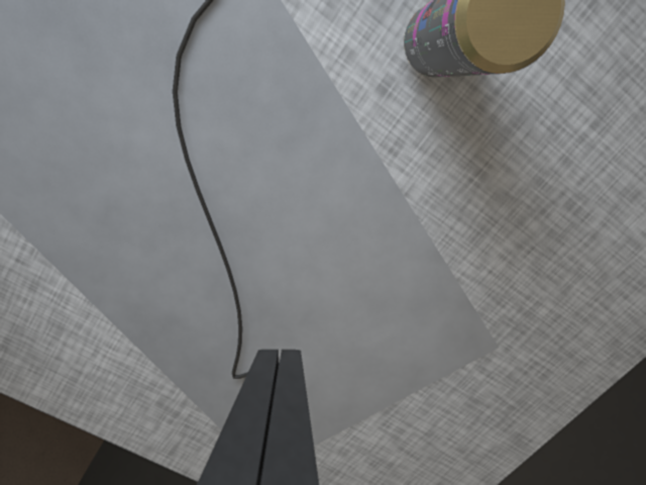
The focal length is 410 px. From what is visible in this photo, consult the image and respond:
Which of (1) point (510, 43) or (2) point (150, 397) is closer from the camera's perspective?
(1) point (510, 43)

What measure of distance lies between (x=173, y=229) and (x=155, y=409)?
213 mm

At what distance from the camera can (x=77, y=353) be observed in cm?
41.9

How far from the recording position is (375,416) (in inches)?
17.97

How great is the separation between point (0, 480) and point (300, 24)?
1313 mm

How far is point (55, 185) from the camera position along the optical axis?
35.6cm

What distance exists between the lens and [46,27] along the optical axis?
1.024ft

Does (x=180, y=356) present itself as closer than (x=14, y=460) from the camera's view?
Yes

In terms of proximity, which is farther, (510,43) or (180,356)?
(180,356)

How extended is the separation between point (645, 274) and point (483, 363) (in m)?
0.176

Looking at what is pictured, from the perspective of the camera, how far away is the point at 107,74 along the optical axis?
324mm

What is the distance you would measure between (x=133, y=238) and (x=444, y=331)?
1.032 feet

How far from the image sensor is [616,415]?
1.651m

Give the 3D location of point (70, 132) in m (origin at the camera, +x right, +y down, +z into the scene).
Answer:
(-0.210, -0.091, 0.340)

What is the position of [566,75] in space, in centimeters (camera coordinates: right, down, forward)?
(19.7, -13.5, 33.1)

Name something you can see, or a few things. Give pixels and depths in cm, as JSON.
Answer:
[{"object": "can", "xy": [480, 35], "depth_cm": 19.9}]

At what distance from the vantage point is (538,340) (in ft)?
1.388

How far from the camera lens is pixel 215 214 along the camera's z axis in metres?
0.368
